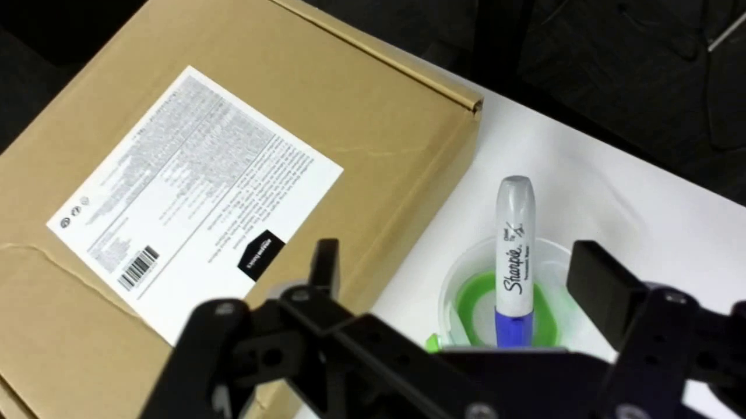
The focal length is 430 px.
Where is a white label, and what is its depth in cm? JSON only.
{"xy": [208, 187], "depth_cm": 26.1}
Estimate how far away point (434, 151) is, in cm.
25.0
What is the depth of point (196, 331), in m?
0.098
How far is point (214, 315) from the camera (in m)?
0.103
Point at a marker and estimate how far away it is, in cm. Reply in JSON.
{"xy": [516, 201], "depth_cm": 20.8}
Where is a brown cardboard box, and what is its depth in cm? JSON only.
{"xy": [376, 111], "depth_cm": 26.2}
